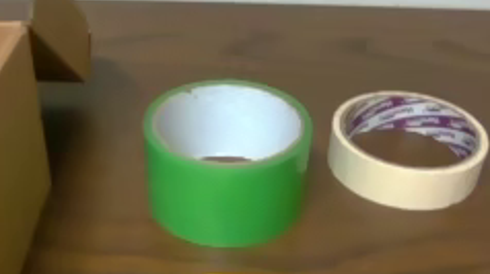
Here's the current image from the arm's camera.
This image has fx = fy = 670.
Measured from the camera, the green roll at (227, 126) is 39.8 cm away.
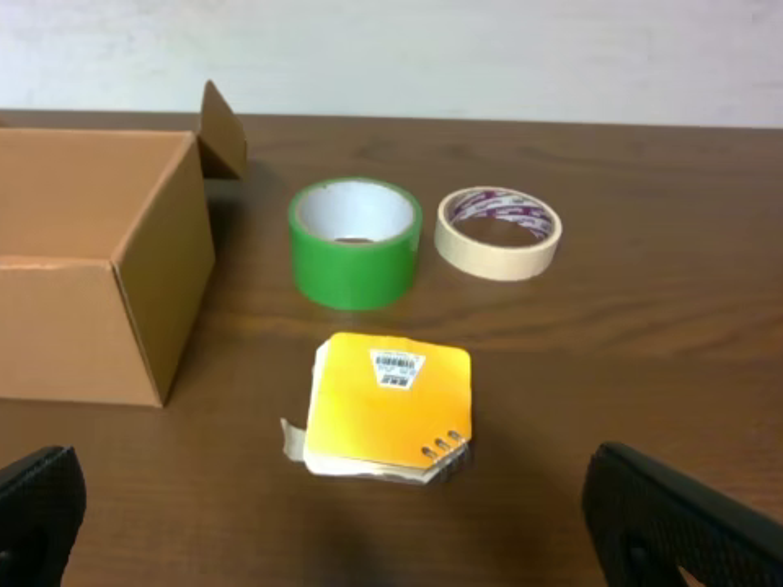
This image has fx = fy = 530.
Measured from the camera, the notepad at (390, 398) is 27.4 cm away.
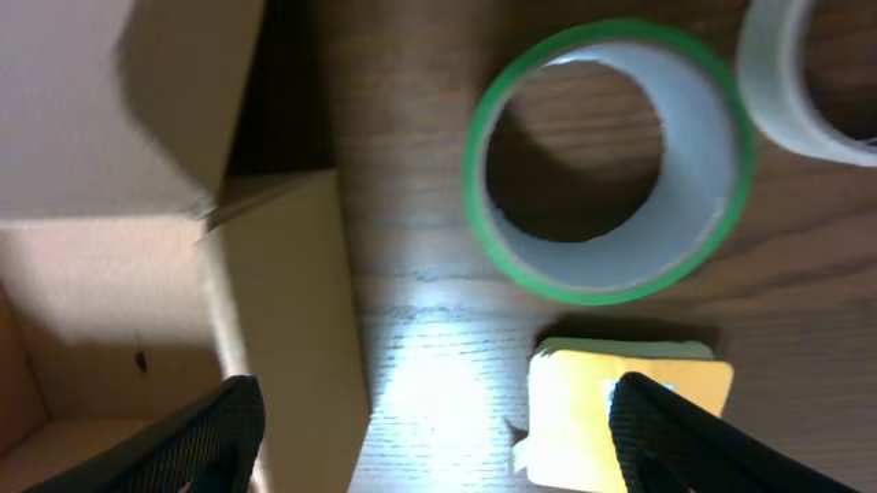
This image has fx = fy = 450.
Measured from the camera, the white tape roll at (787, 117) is 15.7 cm away.
